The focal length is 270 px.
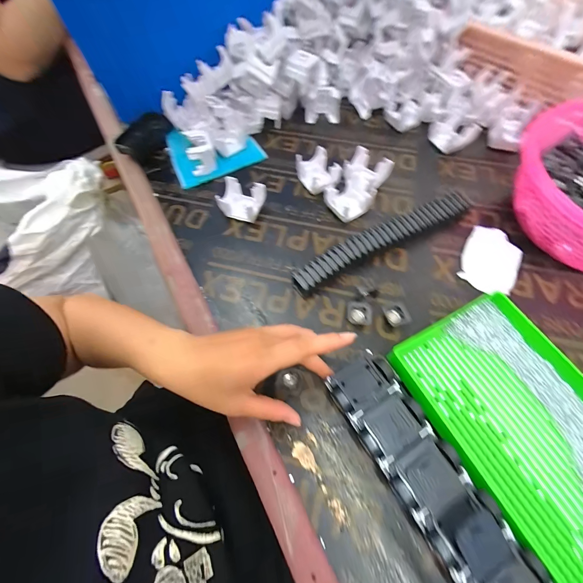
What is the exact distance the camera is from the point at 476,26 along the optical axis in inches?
17.67

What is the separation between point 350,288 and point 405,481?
20.7 cm

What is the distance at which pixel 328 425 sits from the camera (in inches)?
11.22

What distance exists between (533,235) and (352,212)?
23.5 centimetres

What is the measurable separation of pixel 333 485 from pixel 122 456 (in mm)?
191

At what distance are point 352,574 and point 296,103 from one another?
0.64 metres

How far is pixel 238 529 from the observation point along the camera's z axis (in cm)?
35.7

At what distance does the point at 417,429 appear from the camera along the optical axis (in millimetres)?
243

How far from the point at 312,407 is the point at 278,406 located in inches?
2.41

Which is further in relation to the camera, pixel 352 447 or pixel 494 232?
pixel 494 232

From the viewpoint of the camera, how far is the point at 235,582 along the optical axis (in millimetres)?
320

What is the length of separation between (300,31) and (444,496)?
0.67 m

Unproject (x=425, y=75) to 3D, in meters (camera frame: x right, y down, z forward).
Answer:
(0.248, -0.397, 0.499)

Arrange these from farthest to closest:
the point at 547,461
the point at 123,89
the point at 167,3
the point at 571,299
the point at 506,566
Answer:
the point at 123,89 → the point at 571,299 → the point at 167,3 → the point at 547,461 → the point at 506,566

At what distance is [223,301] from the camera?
1.146 ft

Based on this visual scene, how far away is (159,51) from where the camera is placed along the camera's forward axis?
1.403ft

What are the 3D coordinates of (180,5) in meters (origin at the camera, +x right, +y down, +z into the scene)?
(-0.128, -0.328, 0.310)

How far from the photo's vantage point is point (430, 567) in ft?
0.77

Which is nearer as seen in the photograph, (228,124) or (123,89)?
(228,124)

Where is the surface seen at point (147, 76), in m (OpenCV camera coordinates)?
(-0.275, -0.410, 0.516)

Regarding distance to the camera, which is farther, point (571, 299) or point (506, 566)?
point (571, 299)

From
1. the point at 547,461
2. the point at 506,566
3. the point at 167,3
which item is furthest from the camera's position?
the point at 167,3

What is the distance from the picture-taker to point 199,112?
467mm
